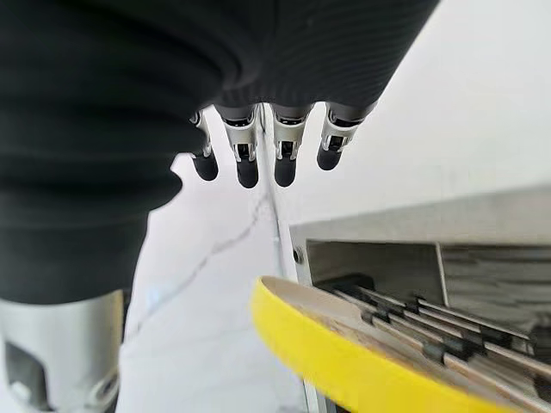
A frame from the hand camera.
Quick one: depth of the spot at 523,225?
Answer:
12.3 centimetres.
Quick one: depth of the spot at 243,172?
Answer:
16.5 centimetres.
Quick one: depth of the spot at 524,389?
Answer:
14.0 centimetres.
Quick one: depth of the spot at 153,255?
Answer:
45.0 centimetres.
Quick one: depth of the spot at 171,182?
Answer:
7.2 centimetres.
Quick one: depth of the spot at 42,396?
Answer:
6.4 centimetres.
